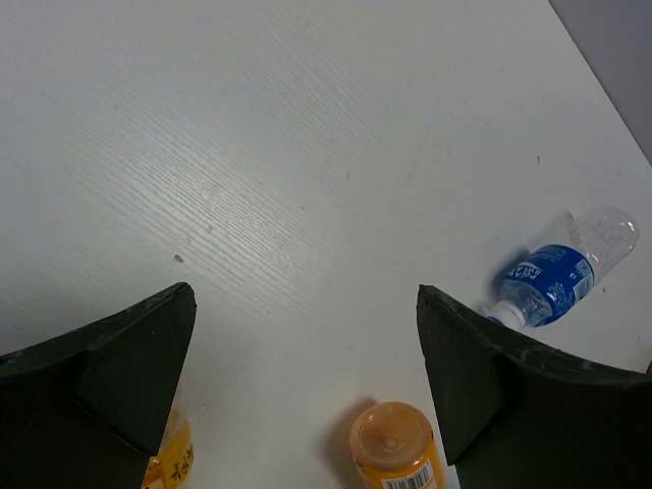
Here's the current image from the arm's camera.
how far away is point (66, 170) from point (597, 137)
[inches]

about 23.2 in

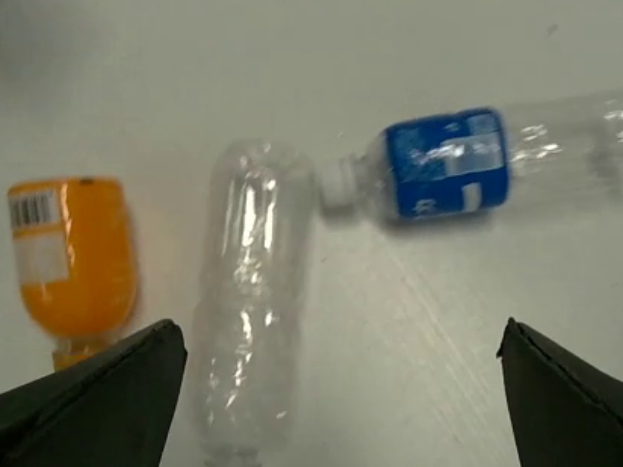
how far away is point (525, 55) from point (235, 224)
[inches]

about 9.5 in

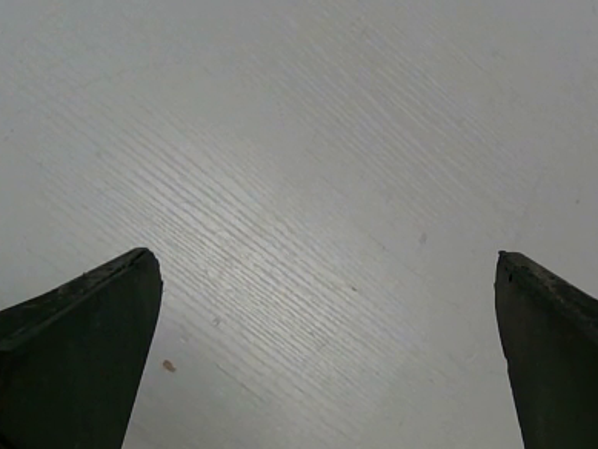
how far away is point (323, 120) from point (486, 114)
[inches]

about 4.3 in

